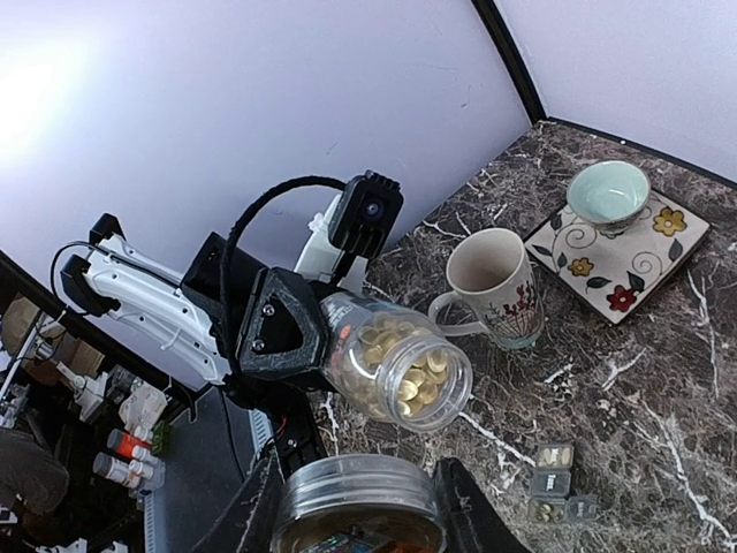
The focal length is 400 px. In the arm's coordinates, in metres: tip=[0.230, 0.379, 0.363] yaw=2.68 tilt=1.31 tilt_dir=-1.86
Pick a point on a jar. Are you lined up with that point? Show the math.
Jar: pixel (393, 363)
Where the gripper would land if it went straight down: (359, 477)
Gap right in the image ~ 0.001 m
Gap up in the image ~ 0.049 m
Image right, in the arm's axes = (cos(yaw), sin(yaw)) = (cos(2.68), sin(2.68)) = (-0.895, 0.445)
Image up, in the arm's axes = (-sin(yaw), cos(yaw)) = (-0.445, -0.895)
Move = gap right * image right + gap up * image up = 0.001 * (-0.895, 0.445) + 0.049 * (-0.445, -0.895) = (-0.023, -0.043) m
Goal = tip + move = (0.230, 0.379) + (-0.023, -0.043) = (0.207, 0.336) m
Distance to move = sqrt((-0.023)**2 + (-0.043)**2) = 0.049 m
Lined up (within 0.02 m)? 0.049 >= 0.02, so no
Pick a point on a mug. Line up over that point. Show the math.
Mug: pixel (485, 252)
Where the gripper would land if it went straight down: (359, 477)
Gap right in the image ~ 0.025 m
Gap up in the image ~ 0.309 m
Image right, in the arm's axes = (cos(yaw), sin(yaw)) = (cos(2.68), sin(2.68)) = (-0.895, 0.445)
Image up, in the arm's axes = (-sin(yaw), cos(yaw)) = (-0.445, -0.895)
Move = gap right * image right + gap up * image up = 0.025 * (-0.895, 0.445) + 0.309 * (-0.445, -0.895) = (-0.160, -0.265) m
Goal = tip + move = (0.230, 0.379) + (-0.160, -0.265) = (0.070, 0.114) m
Distance to move = sqrt((-0.160)**2 + (-0.265)**2) = 0.310 m
Lined up before moving (within 0.02 m)? 0.310 >= 0.02, so no
